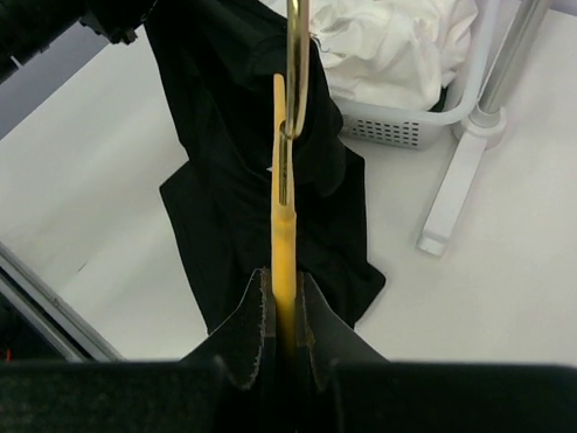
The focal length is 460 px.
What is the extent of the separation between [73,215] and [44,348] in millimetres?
176

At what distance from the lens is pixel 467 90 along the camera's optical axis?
0.466 meters

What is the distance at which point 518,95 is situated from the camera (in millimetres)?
575

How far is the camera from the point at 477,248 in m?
0.490

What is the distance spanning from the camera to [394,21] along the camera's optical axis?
18.45 inches

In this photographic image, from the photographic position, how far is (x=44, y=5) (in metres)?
0.279

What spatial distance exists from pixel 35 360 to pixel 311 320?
51.3 centimetres

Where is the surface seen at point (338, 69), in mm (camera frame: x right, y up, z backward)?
(54, 158, -493)

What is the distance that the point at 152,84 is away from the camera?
2.277 ft

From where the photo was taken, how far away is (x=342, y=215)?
52.2 centimetres

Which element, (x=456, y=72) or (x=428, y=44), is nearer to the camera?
(x=428, y=44)

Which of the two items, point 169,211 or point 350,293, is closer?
point 350,293

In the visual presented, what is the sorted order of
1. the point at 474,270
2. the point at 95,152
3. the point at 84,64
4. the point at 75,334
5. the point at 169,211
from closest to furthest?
the point at 474,270
the point at 75,334
the point at 169,211
the point at 95,152
the point at 84,64

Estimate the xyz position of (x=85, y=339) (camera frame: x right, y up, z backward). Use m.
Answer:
(-0.230, -0.139, -0.516)

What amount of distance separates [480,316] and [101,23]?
41.9 centimetres

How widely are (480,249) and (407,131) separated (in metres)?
0.152

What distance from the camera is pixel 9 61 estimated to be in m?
0.283

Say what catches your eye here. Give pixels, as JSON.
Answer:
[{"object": "yellow hanger", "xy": [284, 229]}]
